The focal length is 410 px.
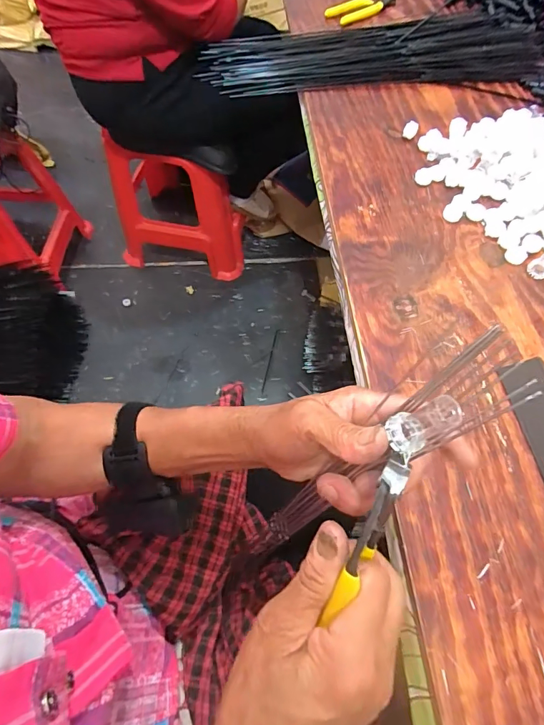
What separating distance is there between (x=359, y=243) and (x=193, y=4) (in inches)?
21.95

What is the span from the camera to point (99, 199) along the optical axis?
1493 millimetres

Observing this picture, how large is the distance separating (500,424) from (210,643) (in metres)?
0.338

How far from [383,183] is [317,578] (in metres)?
0.463

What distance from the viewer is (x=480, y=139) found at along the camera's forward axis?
0.531 meters

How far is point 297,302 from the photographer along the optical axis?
1.300 meters

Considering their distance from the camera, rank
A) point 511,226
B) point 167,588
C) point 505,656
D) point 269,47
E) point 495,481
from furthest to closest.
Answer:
point 269,47 → point 511,226 → point 167,588 → point 495,481 → point 505,656

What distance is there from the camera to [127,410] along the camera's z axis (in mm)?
359

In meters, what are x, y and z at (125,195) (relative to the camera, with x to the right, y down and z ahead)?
(-0.401, -0.465, 1.107)

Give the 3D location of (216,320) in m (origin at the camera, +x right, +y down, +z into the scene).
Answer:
(-0.168, -0.138, 1.277)

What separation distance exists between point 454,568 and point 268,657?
169 millimetres

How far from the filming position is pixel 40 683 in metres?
0.249

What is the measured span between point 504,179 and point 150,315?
1.040 meters

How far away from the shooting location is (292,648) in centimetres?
22.7

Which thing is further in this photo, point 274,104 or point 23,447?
point 274,104

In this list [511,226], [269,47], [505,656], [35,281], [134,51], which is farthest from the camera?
[35,281]

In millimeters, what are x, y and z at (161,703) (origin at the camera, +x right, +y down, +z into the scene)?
(-93, 288, 388)

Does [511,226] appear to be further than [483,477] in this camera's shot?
Yes

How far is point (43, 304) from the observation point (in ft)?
3.405

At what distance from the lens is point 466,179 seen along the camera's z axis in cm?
50.4

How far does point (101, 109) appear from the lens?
2.806ft

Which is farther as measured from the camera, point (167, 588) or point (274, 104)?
point (274, 104)

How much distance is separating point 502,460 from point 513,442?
21 millimetres
